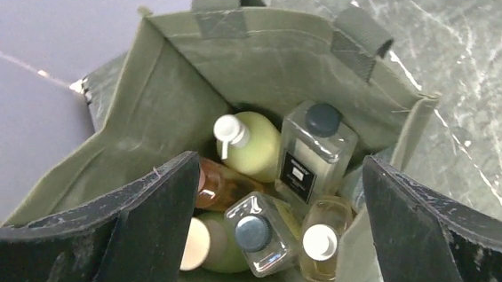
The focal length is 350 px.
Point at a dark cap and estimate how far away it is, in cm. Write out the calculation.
Location: (253, 231)
Opposite edges: (253, 215), (253, 252)
Size in pixels = 252 - 215 = 37 px
Real size: about 3.3 cm
Distance from the camera = focal length * real size / size in pixels = 350 * 3.3 / 37 = 31.2 cm
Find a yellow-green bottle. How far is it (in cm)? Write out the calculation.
Location: (247, 137)
Opposite edges: (247, 112), (247, 176)
Size in pixels = 176 - 112 = 64 px
Real size: about 7.8 cm
Distance from the camera = focal length * real size / size in pixels = 350 * 7.8 / 64 = 42.7 cm
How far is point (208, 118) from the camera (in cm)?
40.3
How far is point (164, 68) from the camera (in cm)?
30.7
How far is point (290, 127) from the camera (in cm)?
36.8
